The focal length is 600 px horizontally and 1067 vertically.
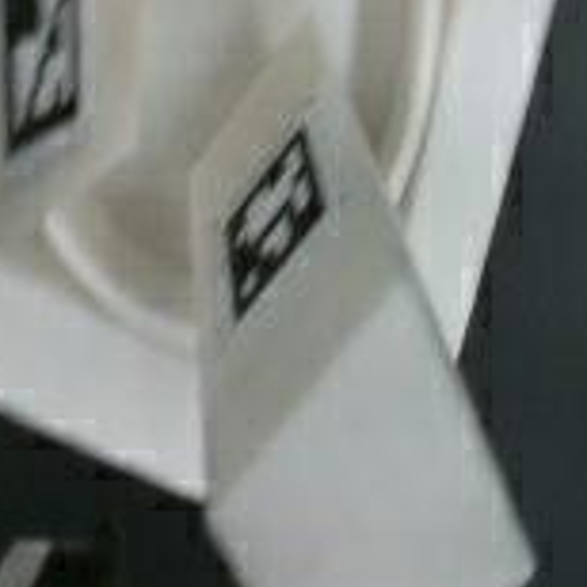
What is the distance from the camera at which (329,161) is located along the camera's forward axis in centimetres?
10.7

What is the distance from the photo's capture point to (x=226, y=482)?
0.090 metres

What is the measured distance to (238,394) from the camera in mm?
97

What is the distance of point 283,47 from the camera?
137 millimetres

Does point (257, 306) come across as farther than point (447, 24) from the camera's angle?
No

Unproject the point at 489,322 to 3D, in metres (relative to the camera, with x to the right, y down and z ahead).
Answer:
(0.061, 0.005, 0.182)

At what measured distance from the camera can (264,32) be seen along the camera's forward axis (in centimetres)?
15.5

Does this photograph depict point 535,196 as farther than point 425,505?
Yes

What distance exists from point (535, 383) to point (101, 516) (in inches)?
5.40

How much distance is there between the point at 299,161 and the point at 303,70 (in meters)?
0.018

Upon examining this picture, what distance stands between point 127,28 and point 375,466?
0.260 feet

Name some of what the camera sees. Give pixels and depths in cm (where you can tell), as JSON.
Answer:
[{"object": "white chunky leg", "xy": [352, 413], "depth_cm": 8.6}, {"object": "white round seat", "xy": [142, 108]}]

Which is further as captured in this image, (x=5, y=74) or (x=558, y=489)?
(x=558, y=489)

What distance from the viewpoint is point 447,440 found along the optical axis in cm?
8.7

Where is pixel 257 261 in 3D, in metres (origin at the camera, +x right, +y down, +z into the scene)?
(-0.006, -0.003, 0.109)

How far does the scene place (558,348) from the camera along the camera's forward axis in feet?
0.608

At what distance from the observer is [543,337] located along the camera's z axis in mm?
184
